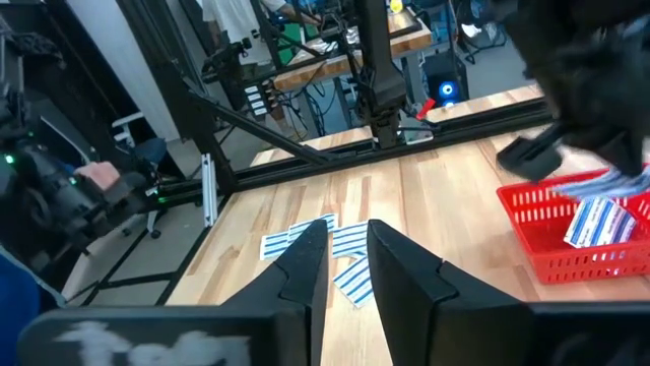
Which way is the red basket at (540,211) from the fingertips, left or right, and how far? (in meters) It comes to 0.251 m right.
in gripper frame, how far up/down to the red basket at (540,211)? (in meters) The gripper should go 0.118 m down.
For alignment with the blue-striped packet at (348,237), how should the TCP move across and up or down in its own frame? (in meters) Move 0.029 m right and 0.199 m down.
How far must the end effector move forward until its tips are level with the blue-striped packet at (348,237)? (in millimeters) It's 341 mm.
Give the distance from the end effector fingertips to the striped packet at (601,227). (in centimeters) That's about 35.5 cm.
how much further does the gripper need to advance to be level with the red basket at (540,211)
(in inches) Roughly 10.2 in ahead of the tips.
